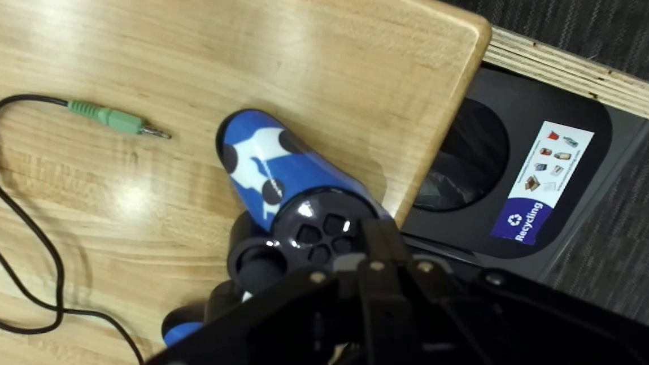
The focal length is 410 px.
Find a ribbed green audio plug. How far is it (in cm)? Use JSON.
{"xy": [116, 119], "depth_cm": 20.2}
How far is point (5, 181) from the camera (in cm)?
23.4
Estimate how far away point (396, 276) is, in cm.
12.3
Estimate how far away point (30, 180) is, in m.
0.232
